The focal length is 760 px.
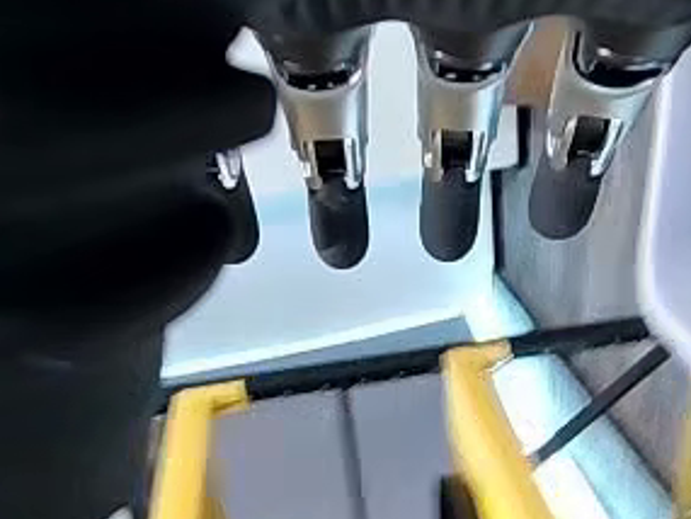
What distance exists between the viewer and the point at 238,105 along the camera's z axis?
0.215ft

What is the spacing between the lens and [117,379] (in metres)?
0.064

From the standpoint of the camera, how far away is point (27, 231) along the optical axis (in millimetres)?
56

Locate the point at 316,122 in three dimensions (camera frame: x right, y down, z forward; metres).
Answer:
(-0.005, -0.026, 0.155)

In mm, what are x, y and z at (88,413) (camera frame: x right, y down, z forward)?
(-21, 13, 63)

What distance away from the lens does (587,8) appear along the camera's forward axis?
0.291 feet

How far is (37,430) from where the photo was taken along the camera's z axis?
6.1 centimetres

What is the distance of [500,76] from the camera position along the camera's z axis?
0.147 metres

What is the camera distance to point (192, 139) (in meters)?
0.062

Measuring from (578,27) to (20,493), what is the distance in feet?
0.319

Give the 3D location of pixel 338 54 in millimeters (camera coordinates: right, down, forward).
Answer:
(-1, -33, 135)

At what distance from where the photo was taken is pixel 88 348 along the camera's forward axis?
0.199ft

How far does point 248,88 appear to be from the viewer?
6.7 cm
